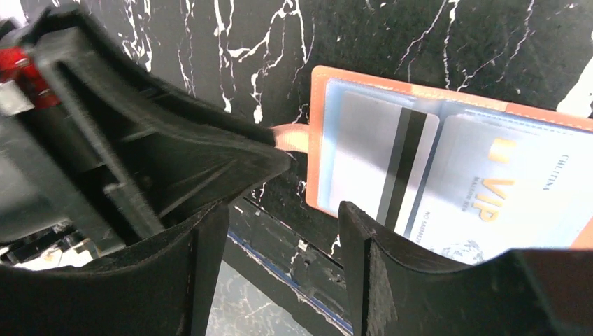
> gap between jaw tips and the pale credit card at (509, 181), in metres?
about 0.107 m
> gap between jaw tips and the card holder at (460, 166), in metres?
about 0.091 m
